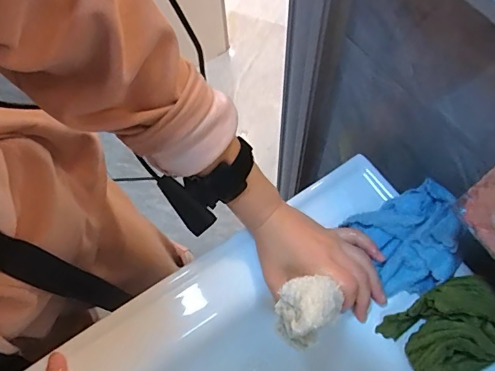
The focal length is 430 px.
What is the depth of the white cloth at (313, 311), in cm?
37.8
